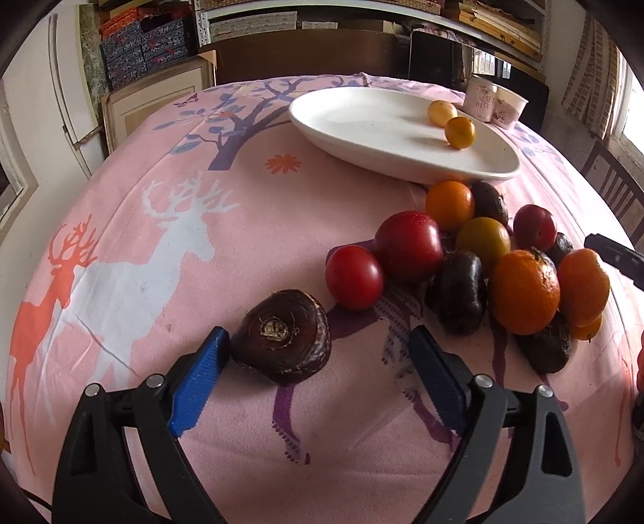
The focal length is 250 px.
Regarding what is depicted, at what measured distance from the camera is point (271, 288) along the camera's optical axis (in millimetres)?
134

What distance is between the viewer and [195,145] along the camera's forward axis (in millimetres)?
242

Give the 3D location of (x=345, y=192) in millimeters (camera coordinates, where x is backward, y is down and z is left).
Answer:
(-181, -55, -20)

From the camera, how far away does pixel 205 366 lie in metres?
0.085

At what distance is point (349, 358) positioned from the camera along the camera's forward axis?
0.112 metres

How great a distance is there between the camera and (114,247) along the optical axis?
0.146 metres

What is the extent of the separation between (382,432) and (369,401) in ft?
0.054

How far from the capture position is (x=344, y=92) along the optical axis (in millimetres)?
281

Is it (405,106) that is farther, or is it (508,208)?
(405,106)

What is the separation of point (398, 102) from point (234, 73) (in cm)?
93.8

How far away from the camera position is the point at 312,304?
0.104m

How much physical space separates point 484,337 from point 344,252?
0.311ft

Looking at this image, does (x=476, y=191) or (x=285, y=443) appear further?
(x=476, y=191)

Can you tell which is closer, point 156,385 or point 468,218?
point 156,385

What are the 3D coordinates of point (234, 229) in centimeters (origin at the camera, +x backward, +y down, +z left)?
(-15.9, -2.4, 5.6)

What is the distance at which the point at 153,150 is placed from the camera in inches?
9.52

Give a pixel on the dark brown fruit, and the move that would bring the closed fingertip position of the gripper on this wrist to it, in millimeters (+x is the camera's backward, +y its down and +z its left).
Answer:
[284, 337], offset (34, -6, 14)

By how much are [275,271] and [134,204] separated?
16.0cm
